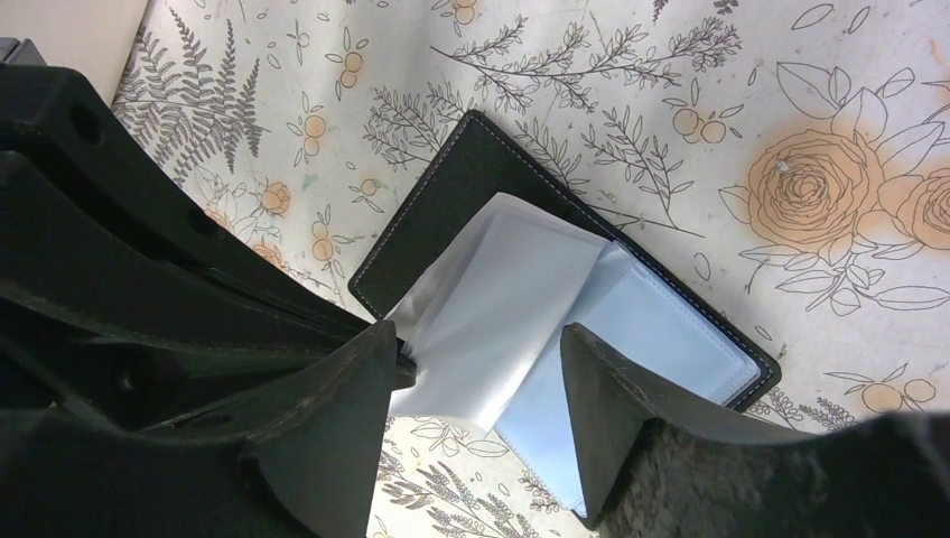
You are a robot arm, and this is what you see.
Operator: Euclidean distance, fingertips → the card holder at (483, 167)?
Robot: The card holder at (483, 167) is 0.083 m away.
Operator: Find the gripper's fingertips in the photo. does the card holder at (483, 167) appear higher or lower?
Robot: In the photo, the card holder at (483, 167) appears higher than the gripper's fingertips.
